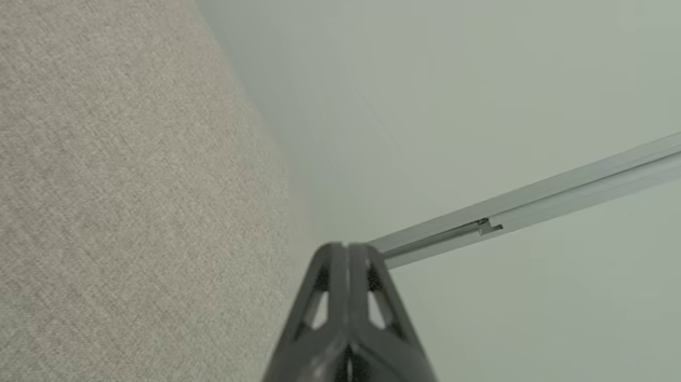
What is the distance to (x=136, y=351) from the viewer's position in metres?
0.212

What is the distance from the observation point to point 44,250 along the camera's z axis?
0.623 feet

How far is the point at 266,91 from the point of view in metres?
0.686

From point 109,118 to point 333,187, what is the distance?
508 millimetres

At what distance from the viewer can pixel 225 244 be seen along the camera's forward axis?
295mm

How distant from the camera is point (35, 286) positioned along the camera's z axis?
0.597ft

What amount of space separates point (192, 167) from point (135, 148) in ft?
0.143

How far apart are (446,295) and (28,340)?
0.704 meters

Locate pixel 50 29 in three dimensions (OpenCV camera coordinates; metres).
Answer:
(-0.127, -0.071, 0.233)

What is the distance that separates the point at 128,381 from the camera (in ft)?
0.666

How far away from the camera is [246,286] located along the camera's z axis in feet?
0.986

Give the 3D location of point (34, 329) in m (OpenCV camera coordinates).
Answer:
(-0.100, 0.045, 0.176)

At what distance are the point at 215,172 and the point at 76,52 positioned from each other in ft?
0.333

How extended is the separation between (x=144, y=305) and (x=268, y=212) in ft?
0.486

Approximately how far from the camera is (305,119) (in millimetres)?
697

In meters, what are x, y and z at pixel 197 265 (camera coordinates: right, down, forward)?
(-0.071, 0.037, 0.266)

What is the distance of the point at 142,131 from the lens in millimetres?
266
